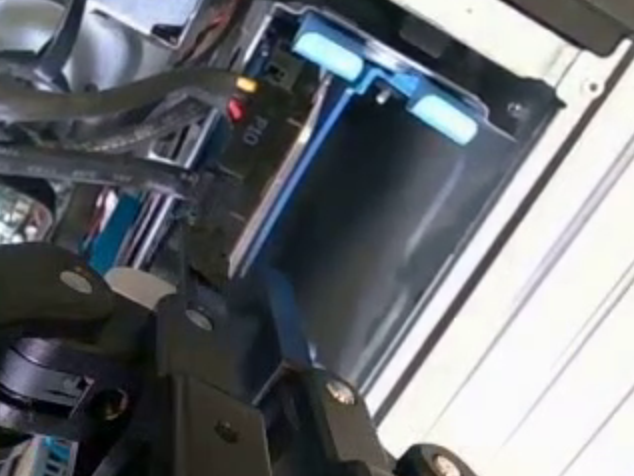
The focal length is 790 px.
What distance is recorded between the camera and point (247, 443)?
3.57 inches

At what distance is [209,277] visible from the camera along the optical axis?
0.442ft

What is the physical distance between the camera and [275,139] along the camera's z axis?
0.19m

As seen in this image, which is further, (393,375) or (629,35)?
(393,375)

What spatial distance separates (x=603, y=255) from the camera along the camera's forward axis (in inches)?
15.45

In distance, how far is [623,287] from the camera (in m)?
0.40

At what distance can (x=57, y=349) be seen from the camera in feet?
0.32

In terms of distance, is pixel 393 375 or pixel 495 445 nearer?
pixel 393 375

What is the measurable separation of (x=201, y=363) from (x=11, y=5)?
24.8cm

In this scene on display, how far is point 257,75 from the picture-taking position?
19.0 centimetres

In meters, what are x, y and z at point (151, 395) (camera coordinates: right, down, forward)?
(-0.021, 0.020, 0.098)

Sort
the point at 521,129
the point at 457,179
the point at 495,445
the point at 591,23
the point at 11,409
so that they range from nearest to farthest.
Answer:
the point at 11,409
the point at 591,23
the point at 521,129
the point at 457,179
the point at 495,445

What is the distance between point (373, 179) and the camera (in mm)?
287

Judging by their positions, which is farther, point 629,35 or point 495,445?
point 495,445

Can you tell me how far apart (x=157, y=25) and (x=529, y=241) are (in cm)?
21.7

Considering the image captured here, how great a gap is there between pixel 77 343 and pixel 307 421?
36 mm

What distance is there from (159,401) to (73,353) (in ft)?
0.05

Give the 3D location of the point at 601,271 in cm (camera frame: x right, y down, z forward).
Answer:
(13.1, 1.7, 39.5)

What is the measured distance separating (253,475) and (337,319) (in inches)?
6.74

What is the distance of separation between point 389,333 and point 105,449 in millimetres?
128

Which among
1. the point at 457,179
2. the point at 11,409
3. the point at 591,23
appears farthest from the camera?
the point at 457,179

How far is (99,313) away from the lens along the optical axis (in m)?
0.10

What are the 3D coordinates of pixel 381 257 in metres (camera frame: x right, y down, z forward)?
(0.019, 0.006, 0.251)
